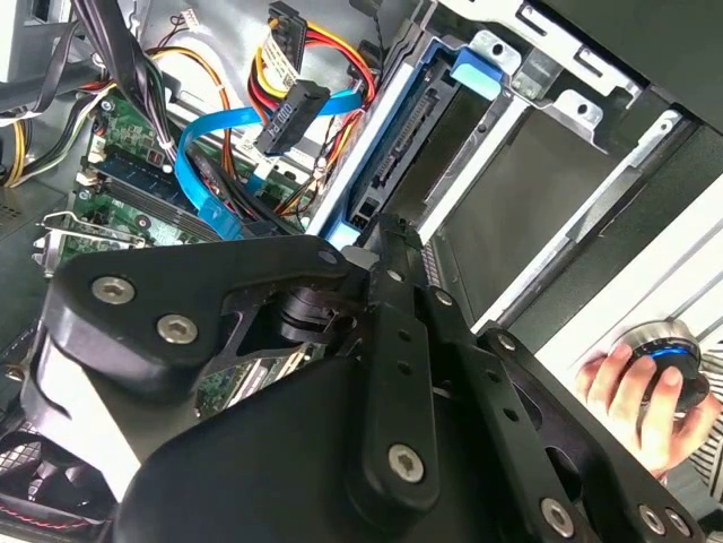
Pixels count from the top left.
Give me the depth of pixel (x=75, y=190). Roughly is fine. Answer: 0.33 metres.
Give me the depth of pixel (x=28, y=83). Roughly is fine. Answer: 0.21 metres.
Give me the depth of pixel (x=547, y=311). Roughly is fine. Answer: 0.17 metres.
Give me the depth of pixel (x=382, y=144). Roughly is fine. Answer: 0.17 metres.
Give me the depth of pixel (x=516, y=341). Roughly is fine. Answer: 0.12 metres.
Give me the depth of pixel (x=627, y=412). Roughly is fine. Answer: 0.36 metres.
